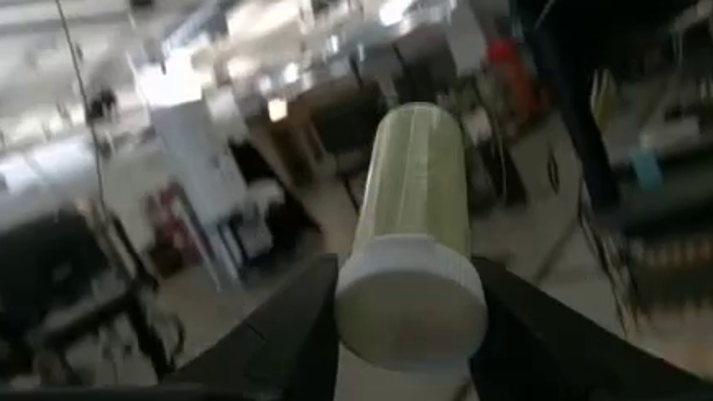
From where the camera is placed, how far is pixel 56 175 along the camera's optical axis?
14.340ft

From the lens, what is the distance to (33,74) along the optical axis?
4286 mm

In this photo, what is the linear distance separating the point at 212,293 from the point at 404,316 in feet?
15.213

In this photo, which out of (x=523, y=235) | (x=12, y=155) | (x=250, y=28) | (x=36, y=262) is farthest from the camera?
(x=250, y=28)

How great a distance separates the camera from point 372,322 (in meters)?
0.088

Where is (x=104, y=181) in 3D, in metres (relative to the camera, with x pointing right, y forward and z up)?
(-2.160, 4.521, 0.162)

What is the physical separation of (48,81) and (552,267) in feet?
13.709

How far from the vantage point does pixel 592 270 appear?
113.62 inches

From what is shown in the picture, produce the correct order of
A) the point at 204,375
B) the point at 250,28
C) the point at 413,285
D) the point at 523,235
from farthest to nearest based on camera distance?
the point at 250,28 > the point at 523,235 > the point at 413,285 > the point at 204,375

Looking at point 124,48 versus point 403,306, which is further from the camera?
point 124,48

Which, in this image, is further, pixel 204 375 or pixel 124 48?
pixel 124 48

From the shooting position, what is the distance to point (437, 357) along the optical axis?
0.090m

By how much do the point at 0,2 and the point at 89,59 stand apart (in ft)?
2.828

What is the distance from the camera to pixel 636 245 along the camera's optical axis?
0.879m

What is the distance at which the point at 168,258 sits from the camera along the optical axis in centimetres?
463.6

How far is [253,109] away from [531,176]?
254.9cm

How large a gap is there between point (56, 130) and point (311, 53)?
2287 mm

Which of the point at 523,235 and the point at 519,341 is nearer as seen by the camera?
the point at 519,341

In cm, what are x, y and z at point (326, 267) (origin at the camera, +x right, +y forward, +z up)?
(-0.6, 10.0, -1.2)

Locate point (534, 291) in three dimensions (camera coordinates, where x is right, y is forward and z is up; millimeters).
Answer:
(29, 87, -15)

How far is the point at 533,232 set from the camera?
3.805m

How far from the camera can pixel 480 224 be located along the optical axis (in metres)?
4.527

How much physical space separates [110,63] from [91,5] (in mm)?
592
